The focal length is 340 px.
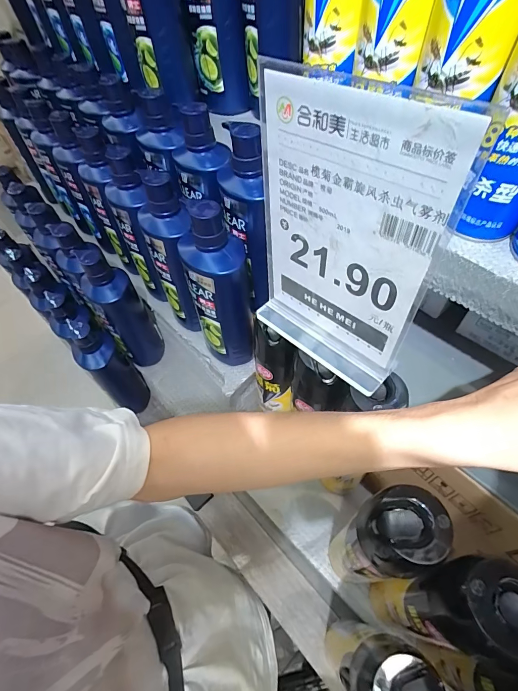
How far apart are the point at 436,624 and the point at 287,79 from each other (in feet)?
1.359

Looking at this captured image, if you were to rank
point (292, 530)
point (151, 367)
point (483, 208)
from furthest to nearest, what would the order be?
point (151, 367) → point (292, 530) → point (483, 208)

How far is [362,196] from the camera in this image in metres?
0.218

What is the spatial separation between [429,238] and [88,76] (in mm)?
584

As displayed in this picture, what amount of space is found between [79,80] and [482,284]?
65.5cm

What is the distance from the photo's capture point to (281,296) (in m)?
0.359

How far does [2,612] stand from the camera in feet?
0.674

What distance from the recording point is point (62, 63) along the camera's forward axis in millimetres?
552

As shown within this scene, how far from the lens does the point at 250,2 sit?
1.243 ft

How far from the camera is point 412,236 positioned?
0.210 meters

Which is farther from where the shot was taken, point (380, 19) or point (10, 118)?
point (10, 118)

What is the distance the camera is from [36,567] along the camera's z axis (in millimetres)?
241

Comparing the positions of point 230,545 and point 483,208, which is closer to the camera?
point 483,208

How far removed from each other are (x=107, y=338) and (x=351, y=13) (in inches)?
19.84

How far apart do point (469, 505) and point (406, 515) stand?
173 mm

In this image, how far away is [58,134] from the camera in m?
0.533

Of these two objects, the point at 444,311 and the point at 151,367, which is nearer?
the point at 444,311

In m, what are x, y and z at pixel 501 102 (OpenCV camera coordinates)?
(0.175, -0.176, 0.243)

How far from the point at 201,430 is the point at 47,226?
443 millimetres

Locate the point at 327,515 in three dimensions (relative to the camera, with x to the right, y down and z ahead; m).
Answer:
(0.103, 0.256, 0.504)

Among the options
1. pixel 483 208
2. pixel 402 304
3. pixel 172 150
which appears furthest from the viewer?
pixel 172 150

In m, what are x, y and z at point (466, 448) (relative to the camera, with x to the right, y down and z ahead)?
(0.122, 0.061, 0.197)

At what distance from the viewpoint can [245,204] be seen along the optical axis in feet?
1.174
